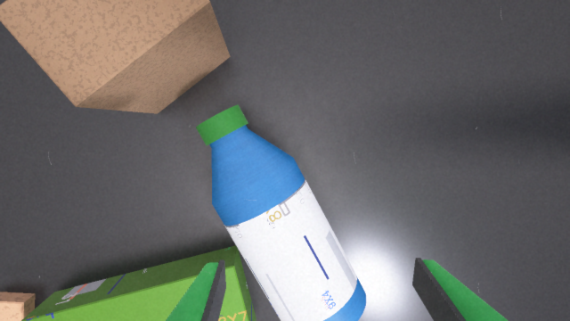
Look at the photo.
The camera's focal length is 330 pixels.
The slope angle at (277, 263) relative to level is 18°.
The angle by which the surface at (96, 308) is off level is 0°.
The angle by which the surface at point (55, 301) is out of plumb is 0°.
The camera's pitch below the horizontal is 81°.
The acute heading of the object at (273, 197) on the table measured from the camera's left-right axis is 62°.
